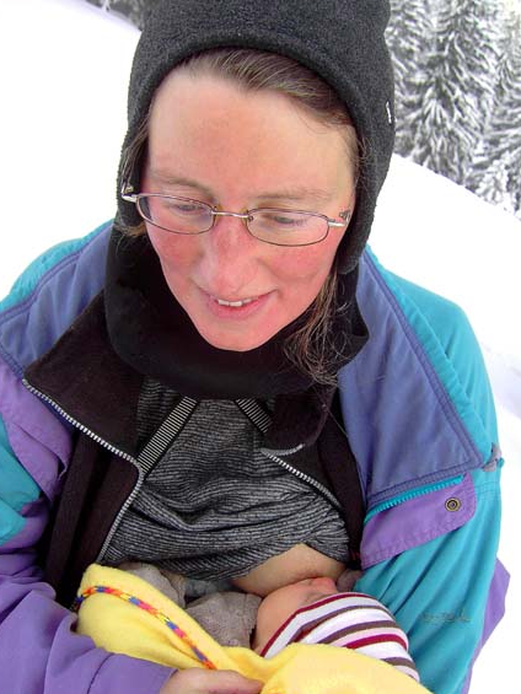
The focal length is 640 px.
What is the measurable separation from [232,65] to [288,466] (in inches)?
38.6

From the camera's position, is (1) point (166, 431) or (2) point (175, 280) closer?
(2) point (175, 280)

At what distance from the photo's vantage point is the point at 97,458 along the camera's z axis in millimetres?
1630

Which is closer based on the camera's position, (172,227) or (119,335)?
(172,227)

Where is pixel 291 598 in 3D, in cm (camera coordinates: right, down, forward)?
(8, 64, 163)

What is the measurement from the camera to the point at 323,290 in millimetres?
1530

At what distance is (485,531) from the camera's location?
1.64 meters

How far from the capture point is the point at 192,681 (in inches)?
50.4

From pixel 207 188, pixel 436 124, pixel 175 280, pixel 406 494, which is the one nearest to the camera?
pixel 207 188

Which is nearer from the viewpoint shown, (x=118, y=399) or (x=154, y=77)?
(x=154, y=77)

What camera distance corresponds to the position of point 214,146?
111cm

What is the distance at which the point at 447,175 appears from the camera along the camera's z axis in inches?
955

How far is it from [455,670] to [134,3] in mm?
24551

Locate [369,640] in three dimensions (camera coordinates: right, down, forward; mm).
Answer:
(249, 673, 1460)

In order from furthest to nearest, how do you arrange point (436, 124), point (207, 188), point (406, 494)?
point (436, 124)
point (406, 494)
point (207, 188)

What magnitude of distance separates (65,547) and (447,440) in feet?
3.29

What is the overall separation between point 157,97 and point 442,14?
24.8 m

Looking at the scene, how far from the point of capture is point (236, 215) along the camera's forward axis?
1.18 meters

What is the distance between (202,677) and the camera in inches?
50.9

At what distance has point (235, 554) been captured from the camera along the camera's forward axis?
1.73 metres

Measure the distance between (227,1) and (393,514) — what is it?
1.22 metres

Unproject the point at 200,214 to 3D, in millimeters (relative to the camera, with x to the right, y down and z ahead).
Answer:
(-113, -252, 1213)

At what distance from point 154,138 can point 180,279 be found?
29 cm
